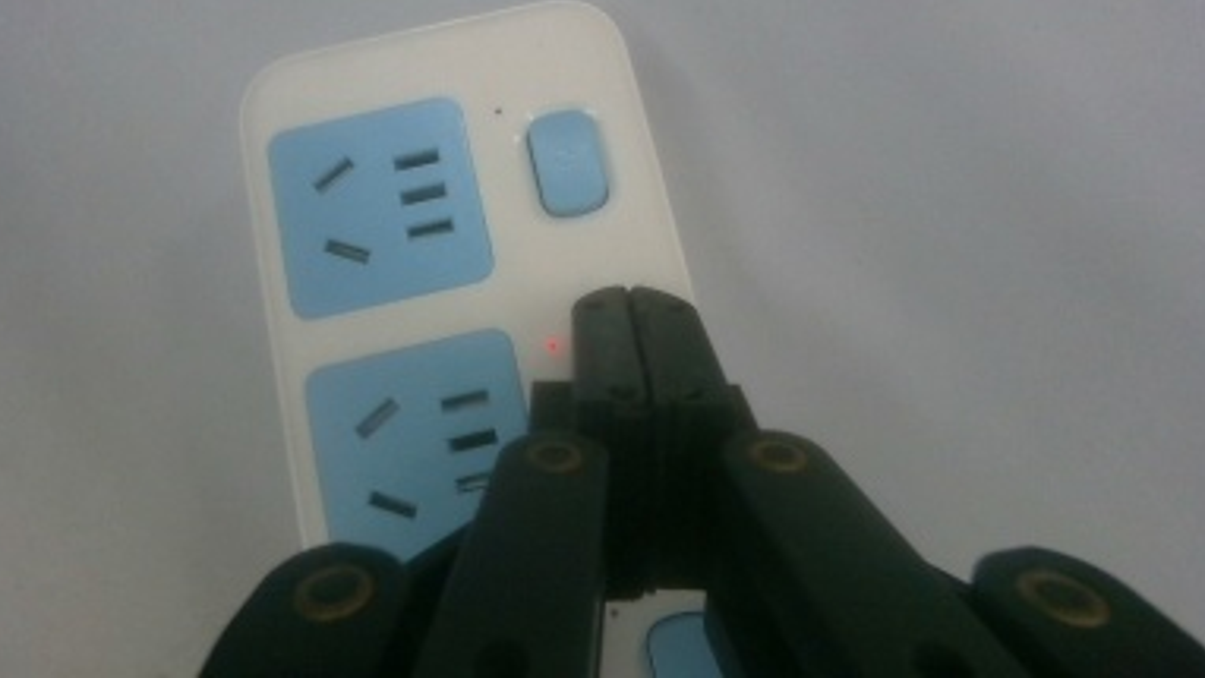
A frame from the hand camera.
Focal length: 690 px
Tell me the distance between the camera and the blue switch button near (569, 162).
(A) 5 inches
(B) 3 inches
A
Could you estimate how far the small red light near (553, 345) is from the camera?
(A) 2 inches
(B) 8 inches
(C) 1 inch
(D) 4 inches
D
